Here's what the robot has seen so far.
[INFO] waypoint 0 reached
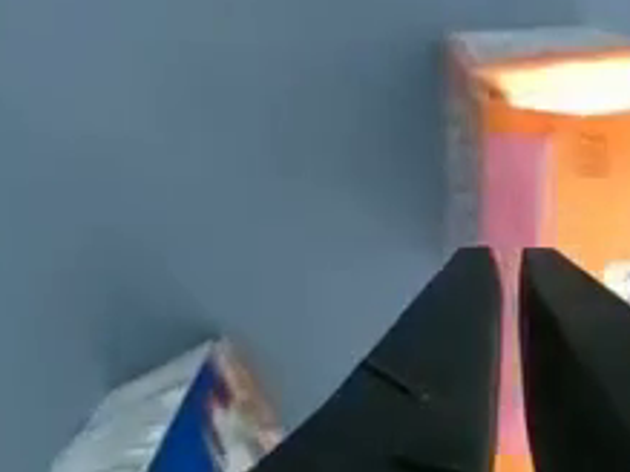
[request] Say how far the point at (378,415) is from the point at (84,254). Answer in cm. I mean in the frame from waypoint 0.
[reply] ~24.0 centimeters
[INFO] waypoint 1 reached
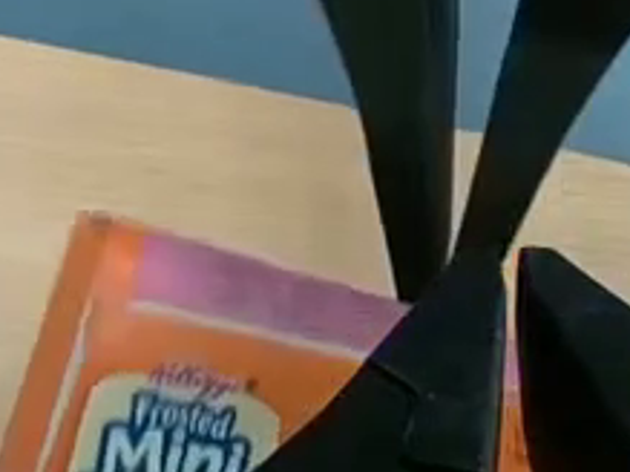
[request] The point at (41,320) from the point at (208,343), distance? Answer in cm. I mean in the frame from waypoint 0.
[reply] Approximately 5.6 centimeters.
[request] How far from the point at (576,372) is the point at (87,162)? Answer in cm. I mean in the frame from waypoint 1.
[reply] 19.0 centimeters
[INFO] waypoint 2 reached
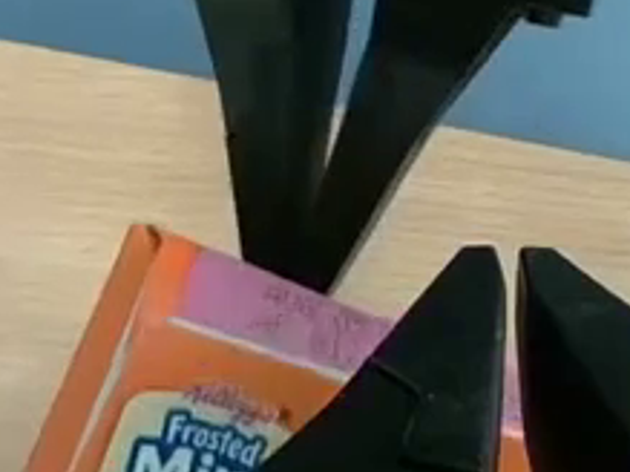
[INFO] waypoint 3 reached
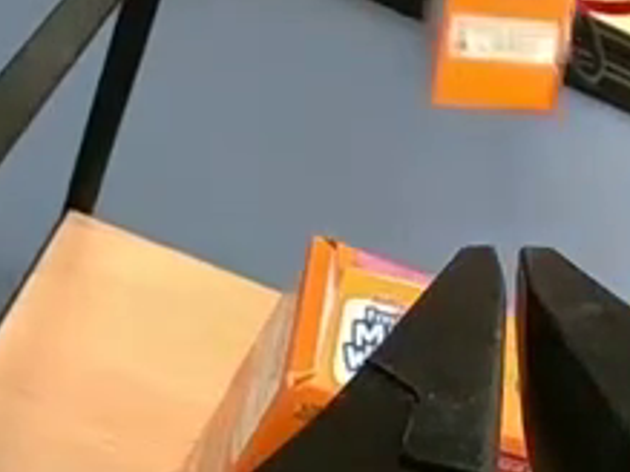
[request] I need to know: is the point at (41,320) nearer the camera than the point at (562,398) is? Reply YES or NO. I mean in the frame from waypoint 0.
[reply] NO
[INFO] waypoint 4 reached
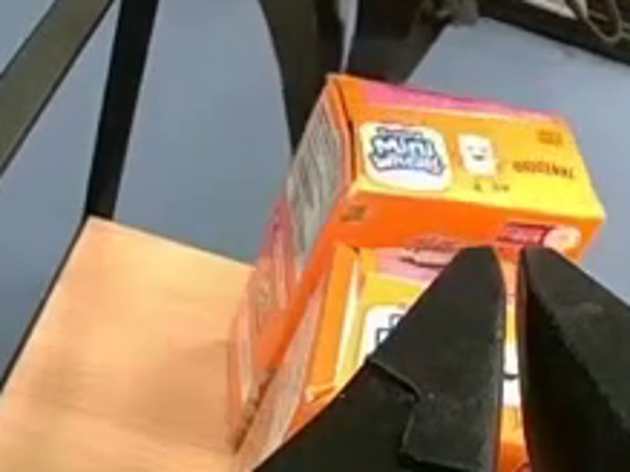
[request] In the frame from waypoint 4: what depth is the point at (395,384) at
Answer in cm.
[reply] It's 7.4 centimeters away.
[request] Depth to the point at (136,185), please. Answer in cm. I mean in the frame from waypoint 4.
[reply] Depth: 42.7 centimeters.
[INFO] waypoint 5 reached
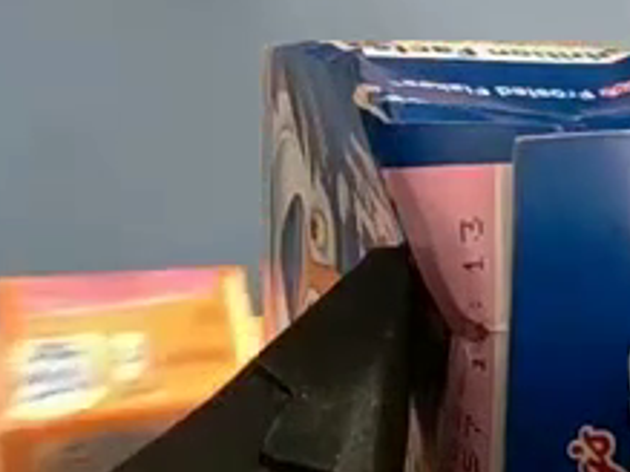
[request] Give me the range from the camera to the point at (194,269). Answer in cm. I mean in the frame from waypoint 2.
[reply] Its depth is about 12.0 centimeters.
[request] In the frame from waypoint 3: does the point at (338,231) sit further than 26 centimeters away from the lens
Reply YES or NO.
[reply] YES
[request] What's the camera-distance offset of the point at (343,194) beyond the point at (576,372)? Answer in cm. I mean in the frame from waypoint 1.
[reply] The gap is 18.3 centimeters.
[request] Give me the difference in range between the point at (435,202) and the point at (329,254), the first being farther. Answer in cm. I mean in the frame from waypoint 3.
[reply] That's about 28.4 centimeters.
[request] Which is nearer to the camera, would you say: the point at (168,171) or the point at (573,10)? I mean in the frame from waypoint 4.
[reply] The point at (168,171) sits closer.
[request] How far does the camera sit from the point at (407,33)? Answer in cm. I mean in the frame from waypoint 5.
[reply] Maybe 56.8 centimeters.
